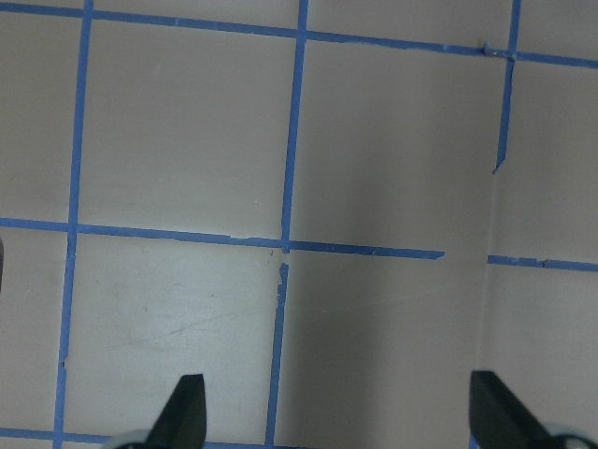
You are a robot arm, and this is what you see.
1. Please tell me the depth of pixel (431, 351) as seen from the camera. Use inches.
About 19.9 in.
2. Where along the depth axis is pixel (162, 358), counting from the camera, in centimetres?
About 49.4 cm.
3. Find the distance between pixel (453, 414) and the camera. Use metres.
About 0.510 m.
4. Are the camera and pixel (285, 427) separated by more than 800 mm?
Nope.
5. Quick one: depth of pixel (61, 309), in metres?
About 0.487 m.
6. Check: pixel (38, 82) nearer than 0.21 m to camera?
Nope.
